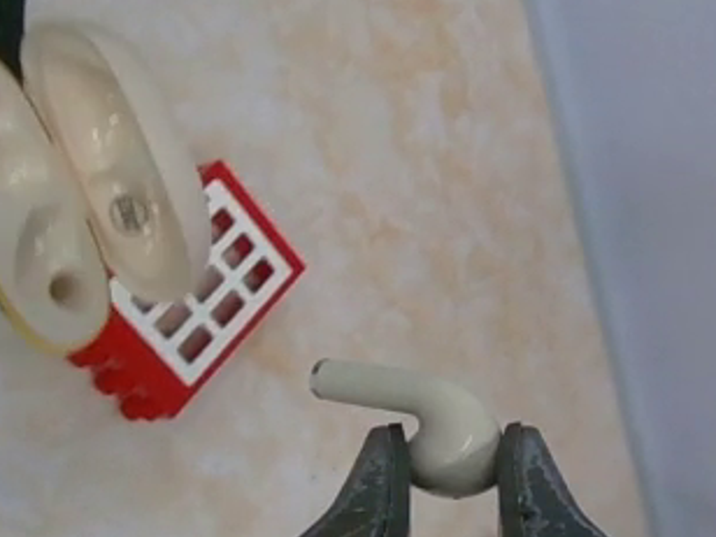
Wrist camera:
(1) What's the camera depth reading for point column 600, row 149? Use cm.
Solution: Around 65 centimetres.
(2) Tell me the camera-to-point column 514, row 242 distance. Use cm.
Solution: I'd say 61 centimetres.
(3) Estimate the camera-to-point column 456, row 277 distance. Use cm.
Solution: I'd say 58 centimetres.
